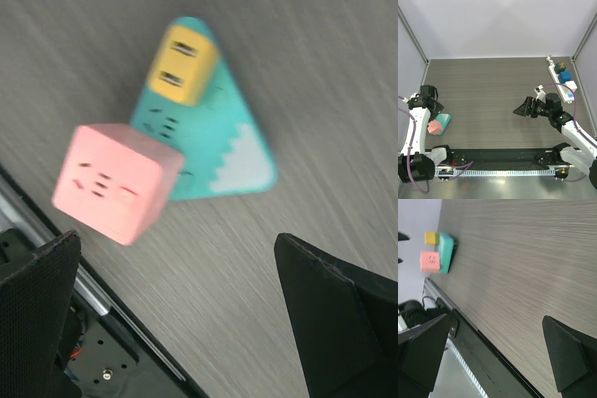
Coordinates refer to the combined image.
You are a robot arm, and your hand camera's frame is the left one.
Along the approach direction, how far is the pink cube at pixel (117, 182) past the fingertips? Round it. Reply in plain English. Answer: About 0.05m.
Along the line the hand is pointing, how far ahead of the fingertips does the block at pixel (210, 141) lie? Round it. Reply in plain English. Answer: 0.11m or so.
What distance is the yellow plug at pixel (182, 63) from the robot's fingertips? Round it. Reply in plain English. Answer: My estimate: 0.11m.
